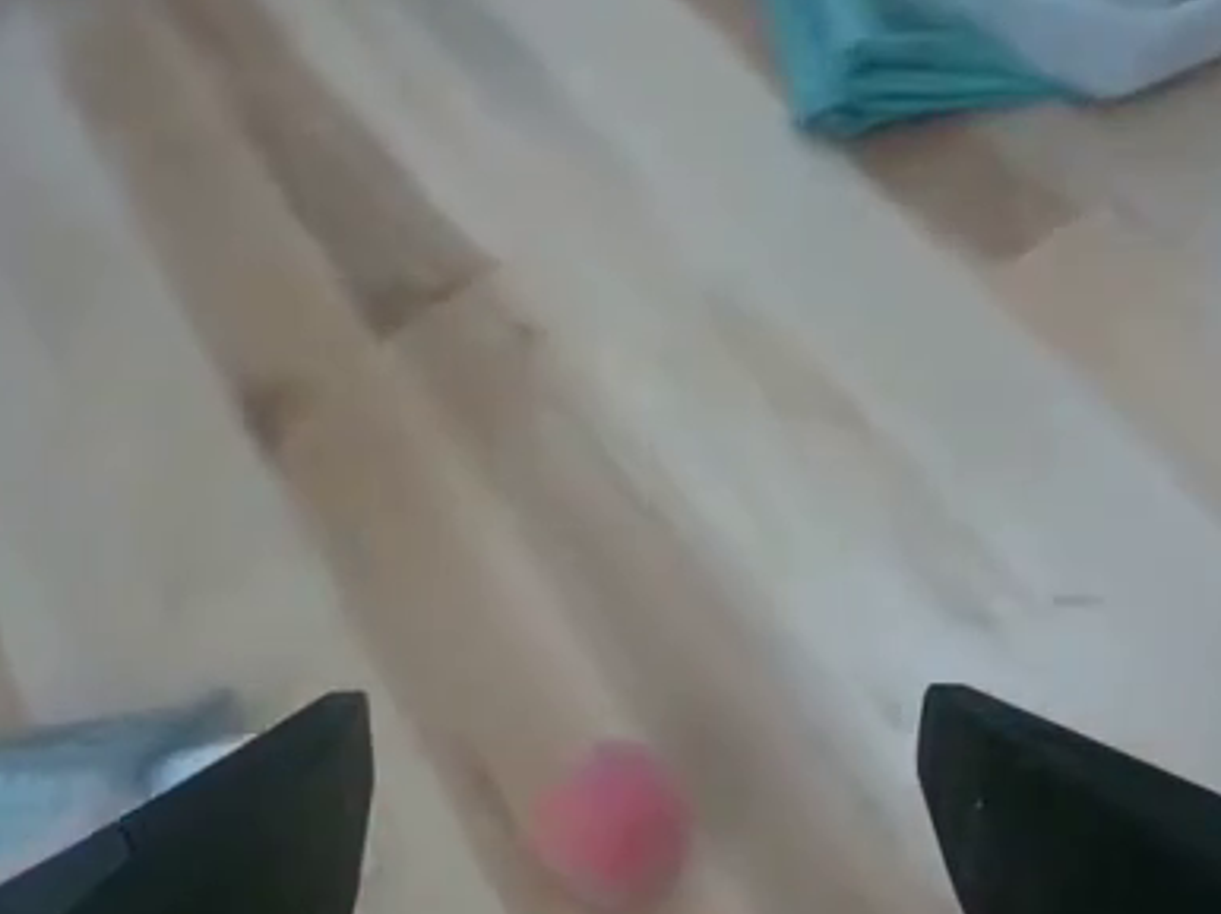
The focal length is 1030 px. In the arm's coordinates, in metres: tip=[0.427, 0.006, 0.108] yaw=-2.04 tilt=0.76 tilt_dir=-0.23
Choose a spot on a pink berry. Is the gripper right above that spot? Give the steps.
Pink berry: pixel (608, 820)
Spot straight below the gripper: (725, 842)
Error right in the image ≈ -0.022 m
Error up in the image ≈ 0.003 m
Image right, in the arm's axes = (cos(yaw), sin(yaw)) = (cos(-2.04), sin(-2.04)) = (-0.452, -0.892)
Image up, in the arm's axes = (-sin(yaw), cos(yaw)) = (0.892, -0.452)
Move = error right * image right + error up * image up = -0.022 * (-0.452, -0.892) + 0.003 * (0.892, -0.452) = (0.013, 0.018) m
New position = tip + move = (0.427, 0.006) + (0.013, 0.018) = (0.440, 0.024) m
Distance to move = sqrt(0.013^2 + 0.018^2) = 0.022 m
Lined up (within 0.02 m)? 0.022 >= 0.02, so no
